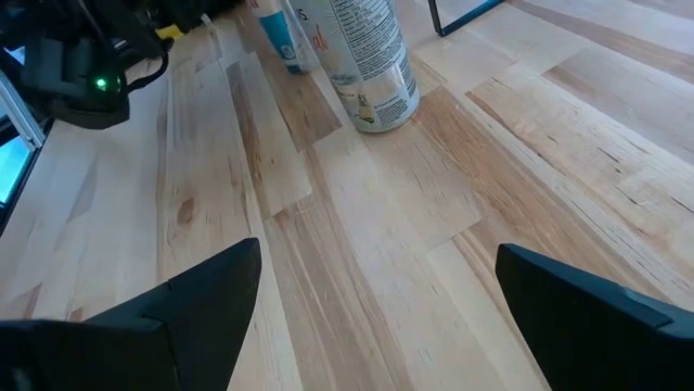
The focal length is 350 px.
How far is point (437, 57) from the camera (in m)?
0.30
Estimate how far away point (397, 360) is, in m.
0.17
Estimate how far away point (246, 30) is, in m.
0.50
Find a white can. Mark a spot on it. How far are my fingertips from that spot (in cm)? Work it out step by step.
Where the fingertips would meet: pixel (386, 256), depth ~ 10.9 cm
White can: pixel (350, 26), depth ~ 20.1 cm
Ahead = object depth - fingertip depth = 20.1 - 10.9 = 9.2 cm
Right of the fingertips ~ -1.2 cm
Down from the fingertips ~ -11.6 cm
Straight-line distance = sqrt(ahead**2 + right**2 + down**2) = sqrt(9.2**2 + (-1.2)**2 + (-11.6)**2) = 14.9 cm
